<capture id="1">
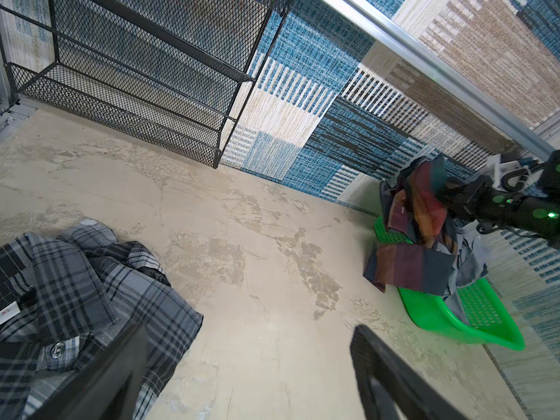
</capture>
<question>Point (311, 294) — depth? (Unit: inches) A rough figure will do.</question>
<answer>19 in</answer>
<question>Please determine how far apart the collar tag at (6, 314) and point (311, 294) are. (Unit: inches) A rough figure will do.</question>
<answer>17 in</answer>
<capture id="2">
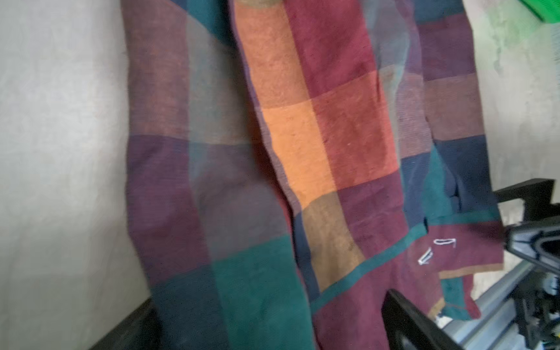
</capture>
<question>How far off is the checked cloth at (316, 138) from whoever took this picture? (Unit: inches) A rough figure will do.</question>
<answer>5 in</answer>
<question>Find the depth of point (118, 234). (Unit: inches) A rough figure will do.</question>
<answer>4 in</answer>
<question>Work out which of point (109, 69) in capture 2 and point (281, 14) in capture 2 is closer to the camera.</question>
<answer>point (109, 69) in capture 2</answer>
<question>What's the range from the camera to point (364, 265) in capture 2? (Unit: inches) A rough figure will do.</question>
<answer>5 in</answer>
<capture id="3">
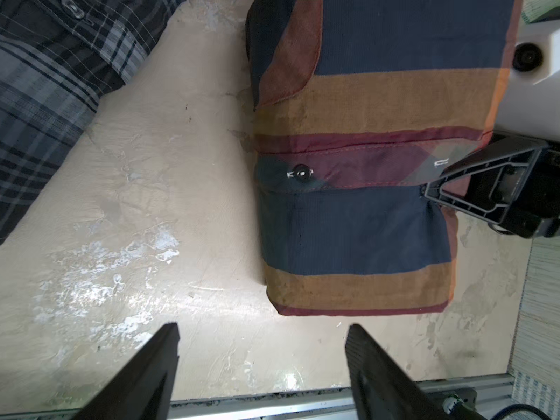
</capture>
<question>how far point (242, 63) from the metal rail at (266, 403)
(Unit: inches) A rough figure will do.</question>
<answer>14 in</answer>
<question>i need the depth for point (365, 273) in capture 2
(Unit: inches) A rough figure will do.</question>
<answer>5 in</answer>
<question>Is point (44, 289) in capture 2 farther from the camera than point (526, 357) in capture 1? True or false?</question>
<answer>false</answer>
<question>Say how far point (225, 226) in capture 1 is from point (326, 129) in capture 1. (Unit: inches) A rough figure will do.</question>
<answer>14 in</answer>
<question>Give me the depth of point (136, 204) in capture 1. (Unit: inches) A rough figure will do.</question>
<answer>15 in</answer>
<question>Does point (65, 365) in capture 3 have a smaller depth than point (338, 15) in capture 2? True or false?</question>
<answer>false</answer>
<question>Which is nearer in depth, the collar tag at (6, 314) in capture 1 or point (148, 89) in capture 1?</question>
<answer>the collar tag at (6, 314) in capture 1</answer>
